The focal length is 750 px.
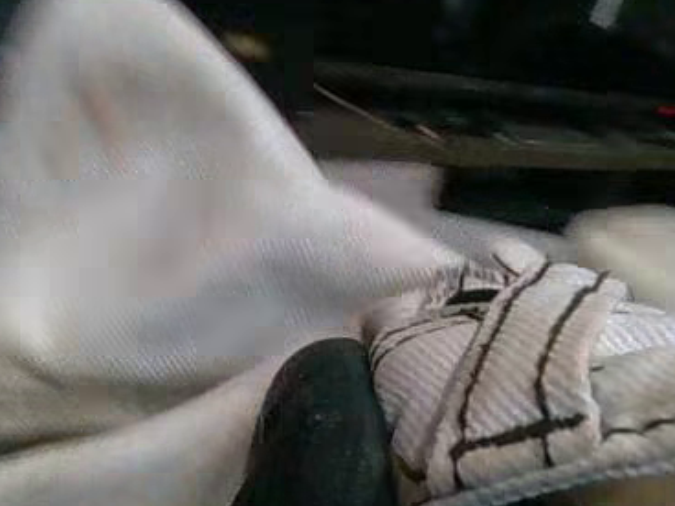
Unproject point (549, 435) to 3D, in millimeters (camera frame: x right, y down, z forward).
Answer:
(17, 15, 60)

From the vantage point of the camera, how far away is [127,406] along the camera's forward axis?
0.11 meters

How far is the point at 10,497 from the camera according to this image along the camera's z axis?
95 millimetres

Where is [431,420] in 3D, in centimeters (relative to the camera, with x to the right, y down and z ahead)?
(0.8, 1.5, 6.7)

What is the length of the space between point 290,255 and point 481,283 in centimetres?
3.1

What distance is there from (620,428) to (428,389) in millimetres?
18

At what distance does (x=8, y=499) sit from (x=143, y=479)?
0.02m

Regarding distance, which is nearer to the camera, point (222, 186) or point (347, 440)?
point (347, 440)

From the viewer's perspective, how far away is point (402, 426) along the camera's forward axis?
0.07m

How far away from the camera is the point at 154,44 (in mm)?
120

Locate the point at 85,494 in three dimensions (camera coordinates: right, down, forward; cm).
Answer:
(-3.3, 3.1, 9.3)

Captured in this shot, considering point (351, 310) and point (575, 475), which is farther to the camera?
point (351, 310)

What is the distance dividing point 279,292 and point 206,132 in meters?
0.03

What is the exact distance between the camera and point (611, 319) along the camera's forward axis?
0.222 ft

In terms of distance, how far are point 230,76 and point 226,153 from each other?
0.01 meters

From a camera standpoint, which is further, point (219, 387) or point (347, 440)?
point (219, 387)

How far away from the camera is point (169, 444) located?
3.66 inches

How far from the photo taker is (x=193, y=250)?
0.362 ft

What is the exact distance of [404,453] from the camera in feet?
0.22

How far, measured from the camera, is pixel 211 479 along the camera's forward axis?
0.09m

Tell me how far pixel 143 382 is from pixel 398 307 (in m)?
0.04
